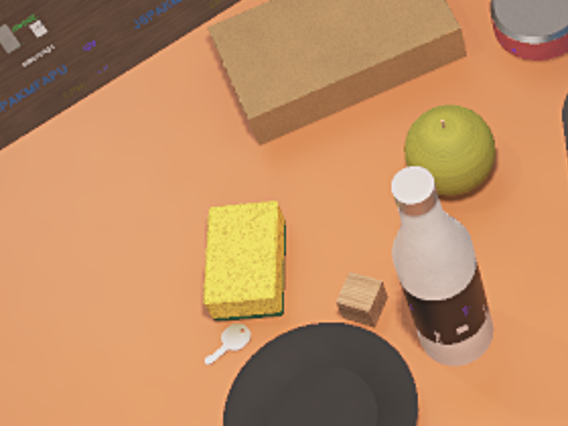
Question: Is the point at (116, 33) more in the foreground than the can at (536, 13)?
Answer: No

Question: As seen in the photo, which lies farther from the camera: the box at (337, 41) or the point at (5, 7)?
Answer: Of the pair the box at (337, 41) and the point at (5, 7), the one farther out is the point at (5, 7).

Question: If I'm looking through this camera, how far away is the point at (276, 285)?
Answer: The camera sees the point at (276, 285) at a depth of 135 cm.

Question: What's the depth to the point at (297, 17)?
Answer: The point at (297, 17) is at a depth of 146 cm.

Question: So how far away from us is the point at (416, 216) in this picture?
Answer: The camera sees the point at (416, 216) at a depth of 114 cm.

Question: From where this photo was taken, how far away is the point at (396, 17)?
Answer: The range from the camera to the point at (396, 17) is 144 cm.

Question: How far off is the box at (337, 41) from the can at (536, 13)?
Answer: From the can at (536, 13) to the box at (337, 41) it is 18 cm.

